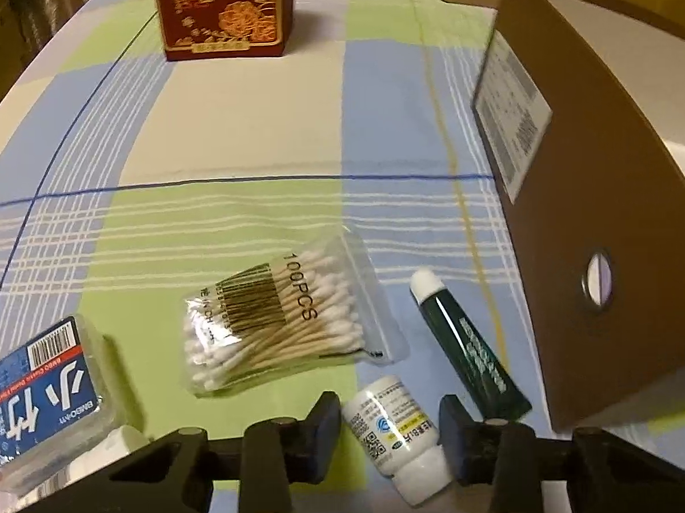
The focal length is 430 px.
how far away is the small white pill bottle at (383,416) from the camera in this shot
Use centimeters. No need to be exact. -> Approximately 15 cm
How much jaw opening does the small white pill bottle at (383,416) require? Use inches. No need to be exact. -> Approximately 1 in
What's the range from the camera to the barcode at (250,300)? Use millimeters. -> Approximately 169 mm
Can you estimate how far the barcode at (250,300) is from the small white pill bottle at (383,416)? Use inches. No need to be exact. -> Approximately 3 in
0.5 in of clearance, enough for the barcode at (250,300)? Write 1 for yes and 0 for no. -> 0
